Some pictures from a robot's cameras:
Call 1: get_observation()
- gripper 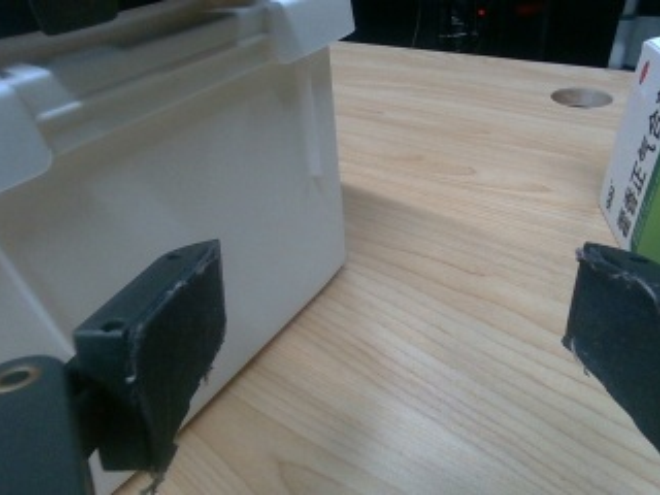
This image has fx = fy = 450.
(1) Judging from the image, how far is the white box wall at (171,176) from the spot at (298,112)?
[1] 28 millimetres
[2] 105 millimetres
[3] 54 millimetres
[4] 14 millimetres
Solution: [3] 54 millimetres
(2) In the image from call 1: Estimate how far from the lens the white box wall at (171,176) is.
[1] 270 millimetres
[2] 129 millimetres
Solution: [2] 129 millimetres
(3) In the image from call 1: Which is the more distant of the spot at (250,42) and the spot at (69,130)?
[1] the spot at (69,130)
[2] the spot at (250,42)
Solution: [2] the spot at (250,42)
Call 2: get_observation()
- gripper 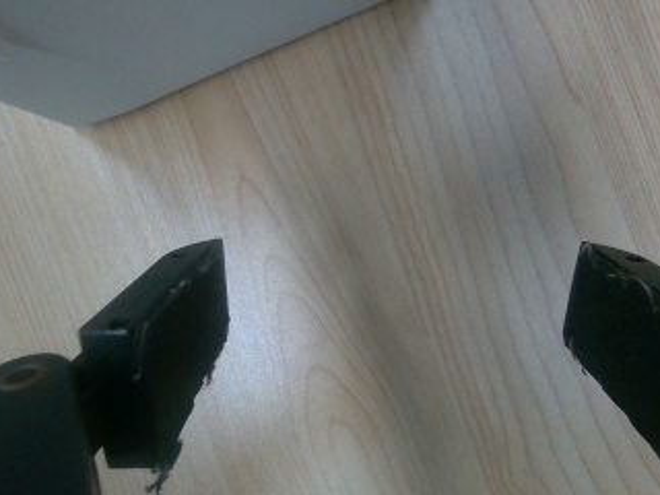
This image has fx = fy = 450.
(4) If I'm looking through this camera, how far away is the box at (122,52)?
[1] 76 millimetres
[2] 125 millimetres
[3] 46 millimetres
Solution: [2] 125 millimetres
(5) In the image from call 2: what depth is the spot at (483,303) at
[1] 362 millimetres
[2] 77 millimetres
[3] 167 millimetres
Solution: [3] 167 millimetres
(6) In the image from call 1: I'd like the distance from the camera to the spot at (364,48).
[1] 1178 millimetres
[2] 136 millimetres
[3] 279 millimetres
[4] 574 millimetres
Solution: [4] 574 millimetres
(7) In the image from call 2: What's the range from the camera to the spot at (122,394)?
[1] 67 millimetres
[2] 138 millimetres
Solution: [1] 67 millimetres
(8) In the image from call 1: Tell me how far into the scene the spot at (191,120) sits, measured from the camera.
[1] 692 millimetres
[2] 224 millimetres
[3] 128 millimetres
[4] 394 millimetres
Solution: [3] 128 millimetres
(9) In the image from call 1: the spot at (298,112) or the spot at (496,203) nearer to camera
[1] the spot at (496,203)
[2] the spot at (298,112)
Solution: [2] the spot at (298,112)
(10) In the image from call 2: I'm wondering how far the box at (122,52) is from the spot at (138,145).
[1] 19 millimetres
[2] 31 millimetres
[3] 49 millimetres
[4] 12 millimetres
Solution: [3] 49 millimetres
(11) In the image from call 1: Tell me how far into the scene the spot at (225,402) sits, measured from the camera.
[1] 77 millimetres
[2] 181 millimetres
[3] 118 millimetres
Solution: [2] 181 millimetres
